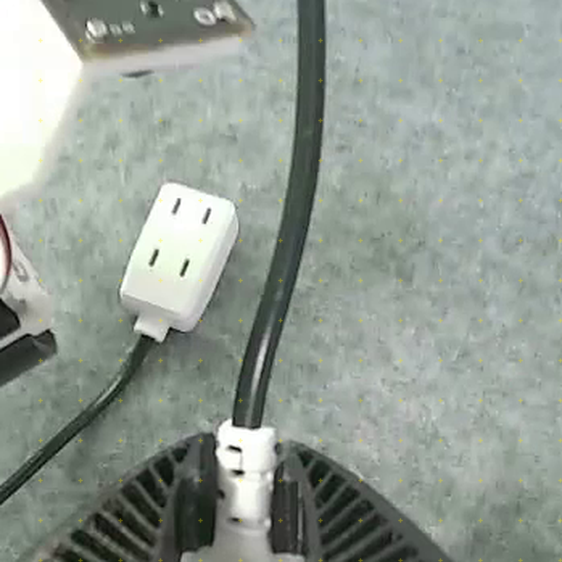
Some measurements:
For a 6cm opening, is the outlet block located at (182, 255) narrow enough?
yep
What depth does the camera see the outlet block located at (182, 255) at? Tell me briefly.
The outlet block located at (182, 255) sits about 27.3cm away.
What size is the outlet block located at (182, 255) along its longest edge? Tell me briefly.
Roughly 6.0cm at its longest.
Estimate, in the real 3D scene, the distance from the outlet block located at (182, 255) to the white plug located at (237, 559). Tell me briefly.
Approximately 16.0cm.
